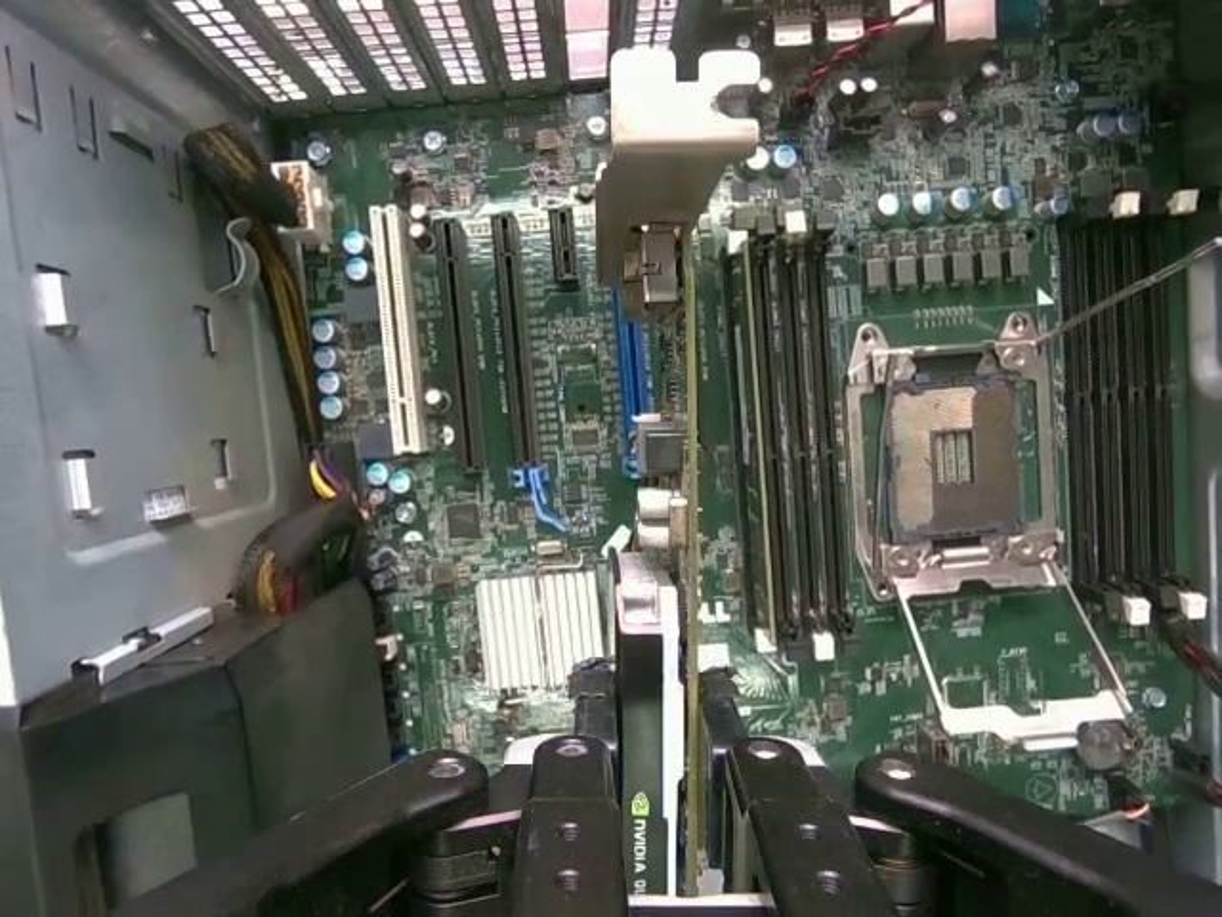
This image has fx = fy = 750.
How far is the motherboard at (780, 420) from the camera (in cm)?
28.0
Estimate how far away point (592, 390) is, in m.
0.277
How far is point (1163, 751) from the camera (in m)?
0.291
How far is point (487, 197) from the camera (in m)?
0.271
